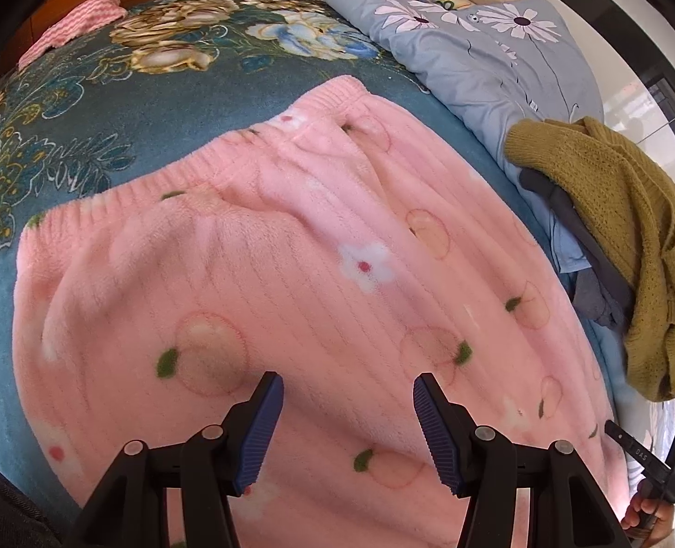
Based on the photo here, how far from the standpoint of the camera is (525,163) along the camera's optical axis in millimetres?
265

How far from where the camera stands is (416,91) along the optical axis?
0.321m

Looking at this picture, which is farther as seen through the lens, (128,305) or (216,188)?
(216,188)

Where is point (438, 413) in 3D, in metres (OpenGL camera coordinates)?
(0.034, -0.047, -0.084)

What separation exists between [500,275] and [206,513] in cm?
23.1

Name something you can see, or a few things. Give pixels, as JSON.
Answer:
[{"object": "teal floral bedspread", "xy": [91, 116]}, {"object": "olive knit sweater", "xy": [618, 236]}, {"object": "light blue daisy quilt", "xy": [479, 56]}, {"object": "pink checked cloth", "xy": [72, 28]}]

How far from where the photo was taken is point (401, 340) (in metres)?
0.156

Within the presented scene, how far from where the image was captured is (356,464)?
125 millimetres

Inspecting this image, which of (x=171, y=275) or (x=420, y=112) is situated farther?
(x=420, y=112)

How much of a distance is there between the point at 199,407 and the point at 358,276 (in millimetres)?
109

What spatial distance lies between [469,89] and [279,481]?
44.6 cm

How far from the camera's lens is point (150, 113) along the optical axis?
0.177 m

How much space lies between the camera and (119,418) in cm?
9.3

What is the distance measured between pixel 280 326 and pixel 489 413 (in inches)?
6.06

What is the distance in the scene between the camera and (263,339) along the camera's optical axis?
13.0 cm

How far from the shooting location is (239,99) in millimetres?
213

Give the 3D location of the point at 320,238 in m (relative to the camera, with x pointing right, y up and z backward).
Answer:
(-0.009, 0.020, -0.157)
